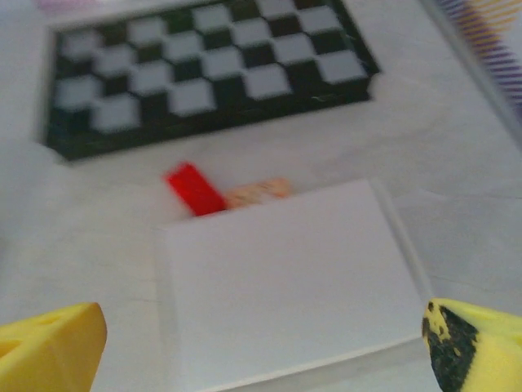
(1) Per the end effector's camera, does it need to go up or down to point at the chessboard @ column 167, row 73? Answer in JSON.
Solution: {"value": "up"}
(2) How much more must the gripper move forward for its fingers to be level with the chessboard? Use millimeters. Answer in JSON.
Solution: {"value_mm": 308}
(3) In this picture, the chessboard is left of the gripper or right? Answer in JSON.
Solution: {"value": "left"}
